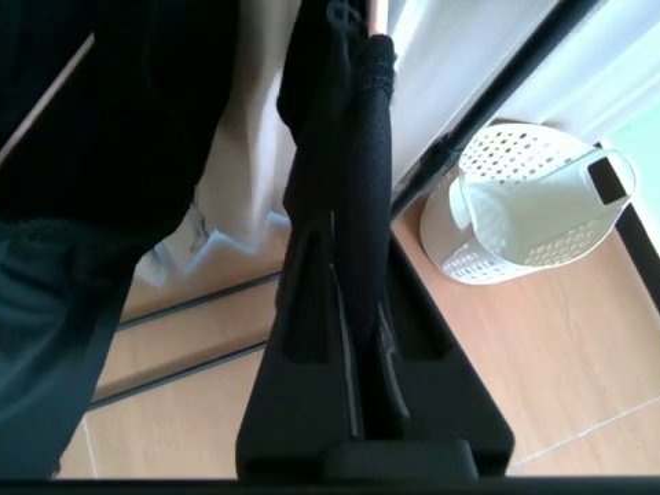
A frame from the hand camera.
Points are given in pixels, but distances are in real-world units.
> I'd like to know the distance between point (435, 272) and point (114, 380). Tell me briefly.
Straight line: 0.92 metres.
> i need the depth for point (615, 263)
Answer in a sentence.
I'd say 1.45 metres.
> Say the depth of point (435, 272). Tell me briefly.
1.34 metres.
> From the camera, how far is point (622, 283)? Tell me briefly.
1.43 metres, roughly.
